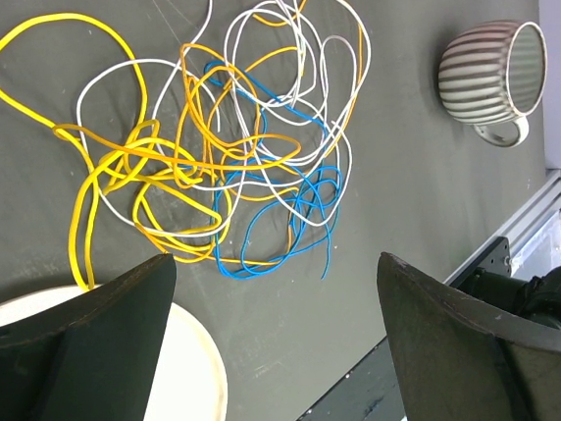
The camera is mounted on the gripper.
> How much more forward travel do the fingers need to be level with the striped mug located at (x=493, y=66)?
0.249 m
> Is the target, the striped mug located at (x=493, y=66), left or right of where the fingers are?
right
